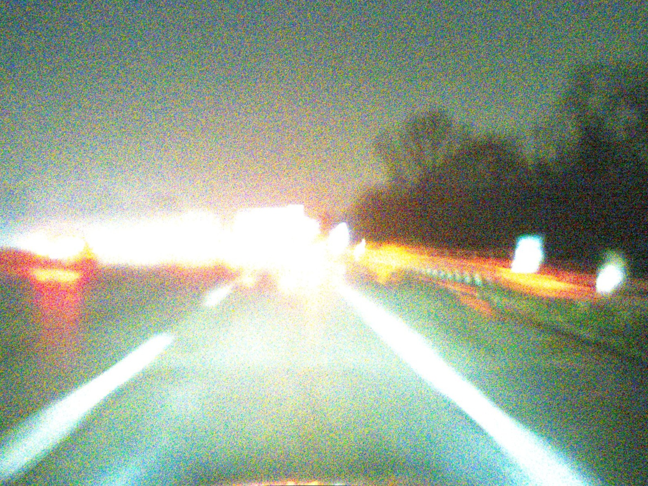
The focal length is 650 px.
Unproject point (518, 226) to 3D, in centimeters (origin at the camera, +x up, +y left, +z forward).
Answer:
(44, -538, 1826)

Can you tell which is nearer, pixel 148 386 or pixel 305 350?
pixel 148 386

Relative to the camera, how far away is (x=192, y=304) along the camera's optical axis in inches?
630

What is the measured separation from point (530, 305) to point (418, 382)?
8785mm

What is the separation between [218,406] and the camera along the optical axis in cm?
631

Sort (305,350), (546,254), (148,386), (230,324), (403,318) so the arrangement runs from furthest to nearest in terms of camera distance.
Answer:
1. (546,254)
2. (403,318)
3. (230,324)
4. (305,350)
5. (148,386)

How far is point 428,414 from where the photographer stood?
607 cm

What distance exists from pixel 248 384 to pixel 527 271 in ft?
41.7

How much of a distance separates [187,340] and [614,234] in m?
8.05

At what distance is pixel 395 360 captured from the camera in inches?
346

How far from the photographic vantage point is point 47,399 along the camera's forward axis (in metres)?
6.33

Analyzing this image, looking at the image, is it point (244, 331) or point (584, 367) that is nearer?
point (584, 367)

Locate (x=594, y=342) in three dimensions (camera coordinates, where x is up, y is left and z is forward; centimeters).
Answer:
(-165, -468, 1146)

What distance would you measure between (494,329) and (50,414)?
8531 millimetres

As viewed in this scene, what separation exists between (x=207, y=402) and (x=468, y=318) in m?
8.59

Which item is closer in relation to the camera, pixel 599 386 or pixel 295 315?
pixel 599 386

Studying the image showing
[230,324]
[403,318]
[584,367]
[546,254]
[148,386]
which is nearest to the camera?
[148,386]

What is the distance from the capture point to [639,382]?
7652 millimetres

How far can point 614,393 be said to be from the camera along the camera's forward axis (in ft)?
23.2

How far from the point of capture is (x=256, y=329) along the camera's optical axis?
11400 mm

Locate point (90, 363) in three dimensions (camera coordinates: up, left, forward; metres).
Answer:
(-1.45, 2.93, 8.15)

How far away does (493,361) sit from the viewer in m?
8.88

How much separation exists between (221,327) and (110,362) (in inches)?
147
